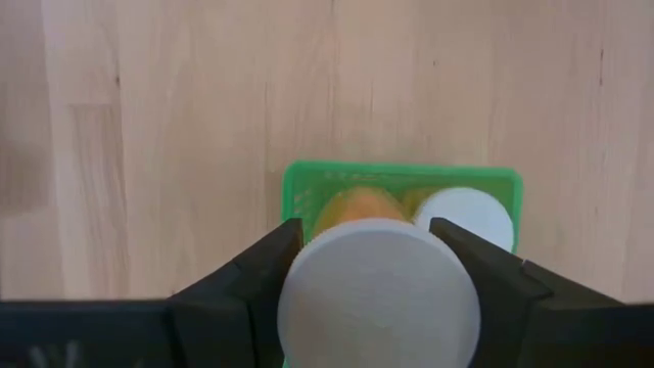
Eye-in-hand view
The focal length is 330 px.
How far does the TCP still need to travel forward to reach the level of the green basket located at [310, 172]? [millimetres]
103
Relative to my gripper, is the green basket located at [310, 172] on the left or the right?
left
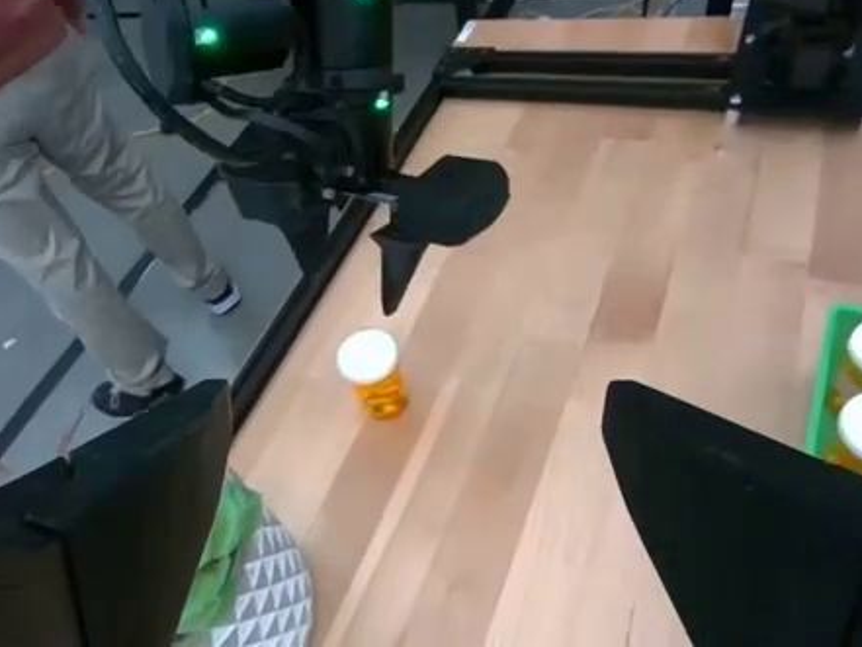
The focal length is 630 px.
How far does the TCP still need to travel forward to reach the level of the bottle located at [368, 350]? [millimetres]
335
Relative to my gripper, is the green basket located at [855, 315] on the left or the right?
right
